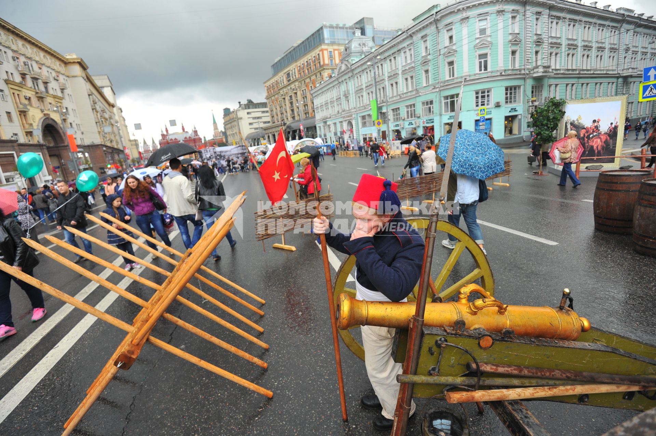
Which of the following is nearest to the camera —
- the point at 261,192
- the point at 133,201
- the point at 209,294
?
the point at 209,294

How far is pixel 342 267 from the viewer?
8.25ft

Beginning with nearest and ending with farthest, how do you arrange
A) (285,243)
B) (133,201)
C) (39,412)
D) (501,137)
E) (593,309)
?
(39,412) → (593,309) → (133,201) → (285,243) → (501,137)

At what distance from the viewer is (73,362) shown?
334 centimetres

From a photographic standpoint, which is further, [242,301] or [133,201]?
[133,201]

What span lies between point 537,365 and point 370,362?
978mm

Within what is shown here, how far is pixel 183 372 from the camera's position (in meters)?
3.02

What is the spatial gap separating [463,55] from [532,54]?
7.89m

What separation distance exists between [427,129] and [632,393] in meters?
35.6

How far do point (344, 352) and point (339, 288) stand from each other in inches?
33.0

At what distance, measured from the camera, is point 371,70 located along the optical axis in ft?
144

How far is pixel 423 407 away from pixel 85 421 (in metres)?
2.75

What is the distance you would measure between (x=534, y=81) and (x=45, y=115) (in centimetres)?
5848

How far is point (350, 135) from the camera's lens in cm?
5300

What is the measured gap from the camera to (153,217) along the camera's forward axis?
6.03 metres

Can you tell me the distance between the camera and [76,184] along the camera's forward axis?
21.2ft

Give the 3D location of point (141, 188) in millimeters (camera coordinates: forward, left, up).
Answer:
(5742, 3511, 554)

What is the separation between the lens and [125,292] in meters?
2.42

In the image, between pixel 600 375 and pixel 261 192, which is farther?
pixel 261 192

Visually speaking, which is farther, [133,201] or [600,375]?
[133,201]

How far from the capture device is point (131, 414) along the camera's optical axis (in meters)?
2.57

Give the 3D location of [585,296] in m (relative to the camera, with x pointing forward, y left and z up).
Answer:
(3.43, -2.90, -0.89)

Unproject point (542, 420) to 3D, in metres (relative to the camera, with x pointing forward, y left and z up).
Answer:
(2.12, -1.49, -1.41)
